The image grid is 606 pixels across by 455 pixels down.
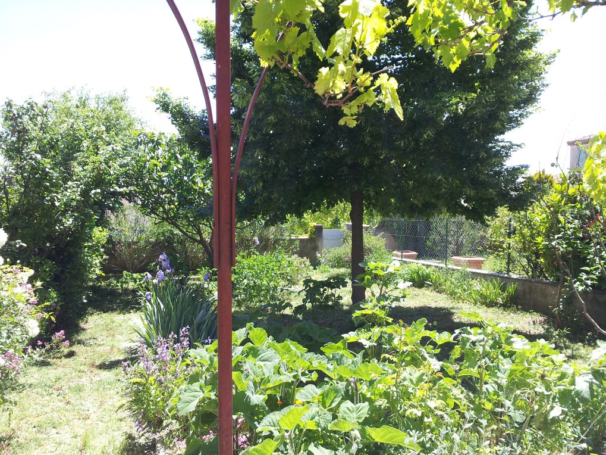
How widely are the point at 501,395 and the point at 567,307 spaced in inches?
193

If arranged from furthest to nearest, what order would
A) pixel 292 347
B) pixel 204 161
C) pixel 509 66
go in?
pixel 204 161 > pixel 509 66 > pixel 292 347

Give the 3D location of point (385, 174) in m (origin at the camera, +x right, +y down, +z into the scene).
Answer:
(1.14, -0.73, 5.87)

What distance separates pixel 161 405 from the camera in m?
3.14

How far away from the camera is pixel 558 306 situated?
20.2 ft

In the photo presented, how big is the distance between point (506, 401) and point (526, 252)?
239 inches

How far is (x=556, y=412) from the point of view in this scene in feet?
7.00

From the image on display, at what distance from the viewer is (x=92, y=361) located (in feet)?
16.5

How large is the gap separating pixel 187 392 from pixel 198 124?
5.08 metres

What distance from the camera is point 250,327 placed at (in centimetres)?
307

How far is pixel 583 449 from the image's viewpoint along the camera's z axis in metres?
2.53

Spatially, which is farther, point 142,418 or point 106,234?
point 106,234

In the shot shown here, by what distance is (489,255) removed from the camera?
11.4 m

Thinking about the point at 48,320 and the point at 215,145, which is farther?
the point at 48,320

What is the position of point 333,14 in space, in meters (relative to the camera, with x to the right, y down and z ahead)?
(0.37, -2.57, 5.13)

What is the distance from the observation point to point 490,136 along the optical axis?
221 inches

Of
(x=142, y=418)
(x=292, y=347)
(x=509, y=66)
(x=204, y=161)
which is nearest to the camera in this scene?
(x=292, y=347)

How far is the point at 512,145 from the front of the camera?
233 inches

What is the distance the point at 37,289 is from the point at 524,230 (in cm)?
763

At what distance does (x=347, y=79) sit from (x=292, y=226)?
11512 millimetres

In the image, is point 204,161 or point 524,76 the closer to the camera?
point 524,76

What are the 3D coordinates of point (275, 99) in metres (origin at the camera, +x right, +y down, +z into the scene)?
(-0.34, -1.57, 5.23)

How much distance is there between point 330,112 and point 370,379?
4.12 metres
